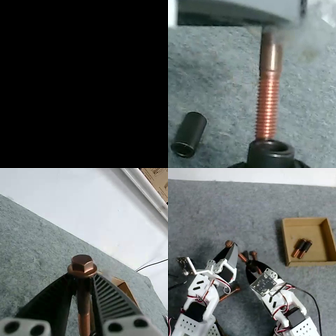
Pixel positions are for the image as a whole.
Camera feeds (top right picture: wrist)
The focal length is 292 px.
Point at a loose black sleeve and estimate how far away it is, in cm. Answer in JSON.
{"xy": [188, 135], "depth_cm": 21.3}
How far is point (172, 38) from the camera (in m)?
0.30
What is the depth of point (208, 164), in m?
0.22
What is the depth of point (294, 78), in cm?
33.9
